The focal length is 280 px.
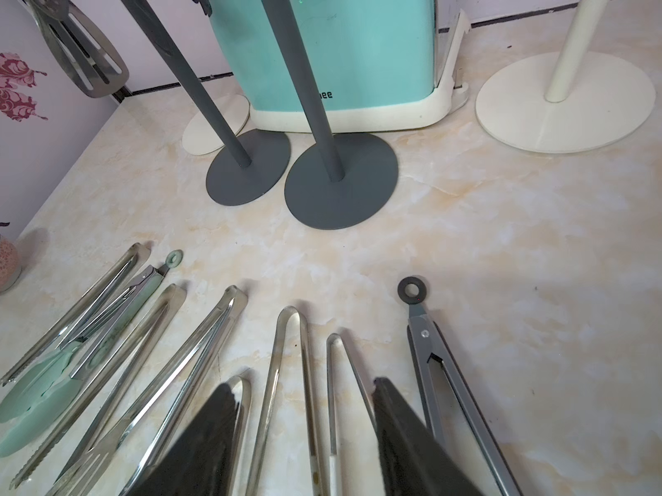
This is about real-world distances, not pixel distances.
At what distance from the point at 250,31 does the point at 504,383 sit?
1.254 feet

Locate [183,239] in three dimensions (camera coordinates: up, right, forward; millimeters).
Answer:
(11, -208, 370)

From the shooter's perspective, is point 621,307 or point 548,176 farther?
point 548,176

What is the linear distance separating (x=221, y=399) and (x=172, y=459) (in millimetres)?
22

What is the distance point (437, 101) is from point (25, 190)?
830 millimetres

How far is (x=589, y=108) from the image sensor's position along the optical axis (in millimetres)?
289

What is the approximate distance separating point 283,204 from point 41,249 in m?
0.487

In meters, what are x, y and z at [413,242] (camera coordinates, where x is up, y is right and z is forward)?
(0.006, 0.078, 0.280)

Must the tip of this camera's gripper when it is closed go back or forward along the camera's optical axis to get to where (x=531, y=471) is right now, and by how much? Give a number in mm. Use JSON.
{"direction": "forward", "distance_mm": 94}

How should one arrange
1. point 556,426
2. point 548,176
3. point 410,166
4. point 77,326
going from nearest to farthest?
point 556,426
point 548,176
point 410,166
point 77,326

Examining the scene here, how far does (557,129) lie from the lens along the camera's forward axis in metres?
0.289

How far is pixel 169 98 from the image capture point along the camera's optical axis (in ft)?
1.915

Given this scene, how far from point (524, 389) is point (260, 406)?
204 millimetres

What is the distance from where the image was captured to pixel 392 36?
25.4 cm

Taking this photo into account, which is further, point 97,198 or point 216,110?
point 97,198

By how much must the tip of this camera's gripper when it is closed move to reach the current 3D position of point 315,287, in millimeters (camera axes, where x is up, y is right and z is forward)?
(10, -8, 189)

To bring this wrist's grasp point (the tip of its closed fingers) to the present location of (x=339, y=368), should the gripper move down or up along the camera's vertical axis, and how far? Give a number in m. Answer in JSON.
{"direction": "down", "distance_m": 0.049}

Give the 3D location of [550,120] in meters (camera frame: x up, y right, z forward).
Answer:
(0.118, 0.214, 0.294)

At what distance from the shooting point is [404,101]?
30.5 centimetres

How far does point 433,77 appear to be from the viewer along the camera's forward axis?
0.945ft

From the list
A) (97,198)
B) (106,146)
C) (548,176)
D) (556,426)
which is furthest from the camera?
(106,146)

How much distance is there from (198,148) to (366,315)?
393 millimetres

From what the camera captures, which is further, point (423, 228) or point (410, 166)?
point (410, 166)

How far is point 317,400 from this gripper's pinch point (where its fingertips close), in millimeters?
158

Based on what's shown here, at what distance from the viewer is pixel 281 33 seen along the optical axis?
20.3 centimetres

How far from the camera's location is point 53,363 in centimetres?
31.5

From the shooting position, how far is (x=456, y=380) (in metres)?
0.206
